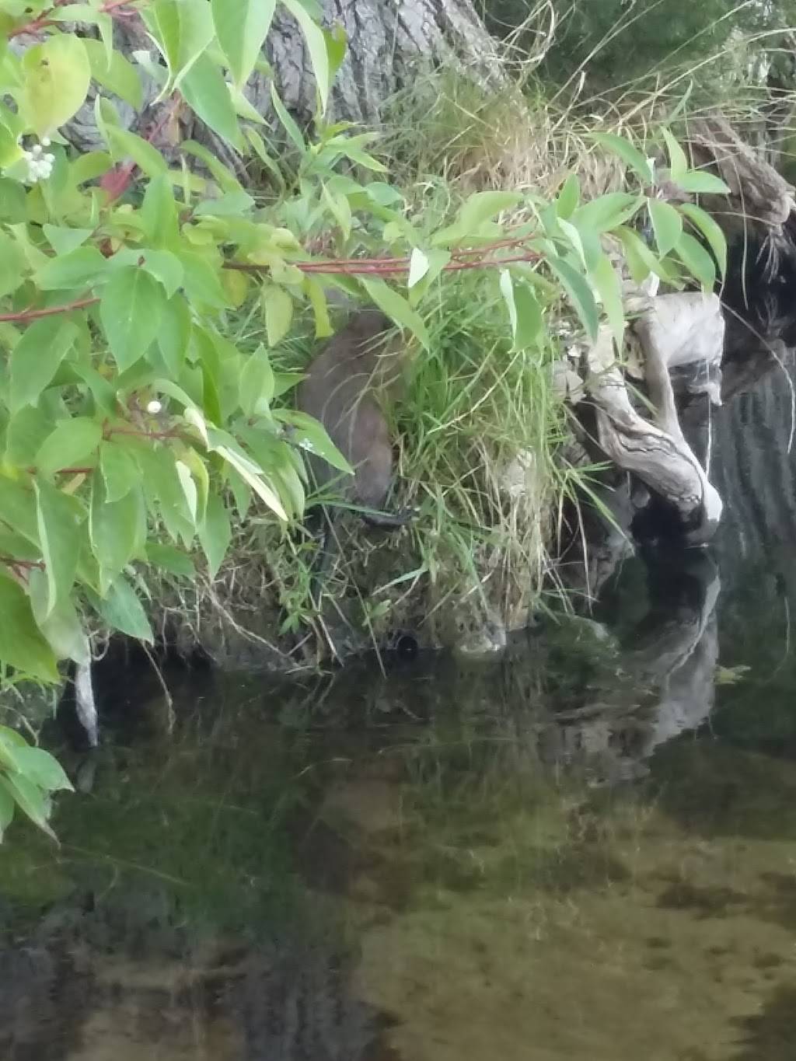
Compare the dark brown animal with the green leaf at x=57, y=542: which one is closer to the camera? green leaf
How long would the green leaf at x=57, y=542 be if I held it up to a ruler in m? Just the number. 0.10
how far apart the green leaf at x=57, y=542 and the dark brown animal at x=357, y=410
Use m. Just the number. 1.05
